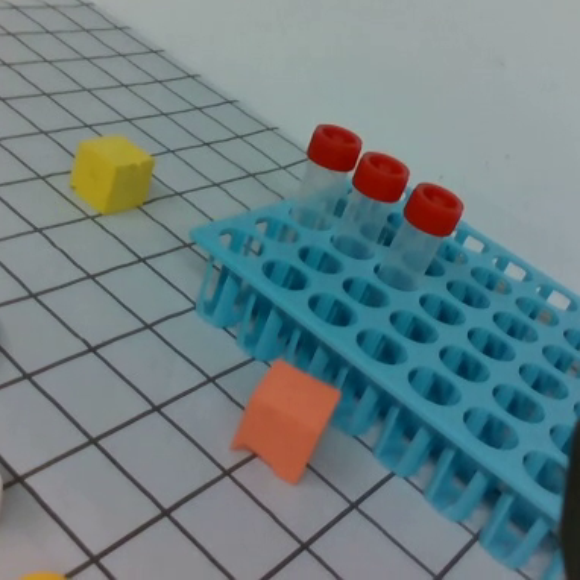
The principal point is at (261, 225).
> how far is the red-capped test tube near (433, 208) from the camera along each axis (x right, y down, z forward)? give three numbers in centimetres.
(9.0, -1.0, 48.1)
